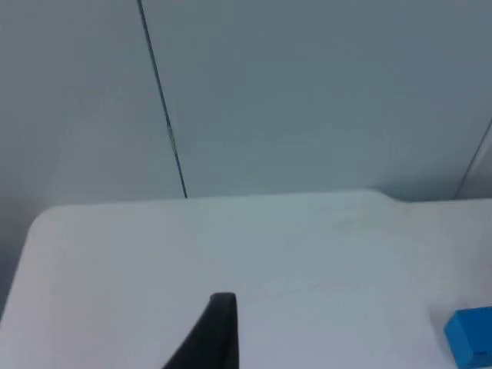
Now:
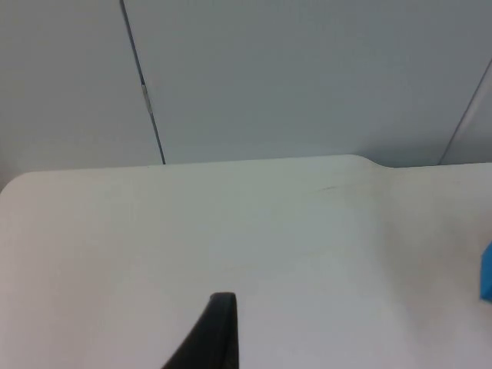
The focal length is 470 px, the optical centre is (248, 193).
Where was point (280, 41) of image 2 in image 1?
[297, 84]
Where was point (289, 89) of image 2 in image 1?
[305, 127]
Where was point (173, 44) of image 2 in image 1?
[196, 87]
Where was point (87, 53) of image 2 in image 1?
[117, 96]
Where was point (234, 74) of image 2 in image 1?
[254, 114]
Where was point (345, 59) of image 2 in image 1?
[359, 99]
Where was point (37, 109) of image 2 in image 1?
[68, 147]
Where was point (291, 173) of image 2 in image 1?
[308, 206]
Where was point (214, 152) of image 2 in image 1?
[233, 186]
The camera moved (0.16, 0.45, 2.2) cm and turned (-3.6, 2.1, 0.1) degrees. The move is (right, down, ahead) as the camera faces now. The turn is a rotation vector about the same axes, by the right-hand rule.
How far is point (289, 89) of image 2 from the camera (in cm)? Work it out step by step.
Match in image 1: (305, 127)
Lens distortion: small
Without the rotation = (305, 127) rotated by (3.6, -2.1, -0.1) degrees = (288, 97)
Disparity in y = 97 − 89 = 8 px, too small to triangulate
Depth by eye ≈ 54.6 cm
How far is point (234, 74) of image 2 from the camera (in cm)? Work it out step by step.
Match in image 1: (254, 114)
Lens distortion: small
Without the rotation = (254, 114) rotated by (3.6, -2.1, -0.1) degrees = (237, 83)
Disparity in y = 83 − 74 = 9 px, too small to triangulate
Depth by eye ≈ 52.1 cm
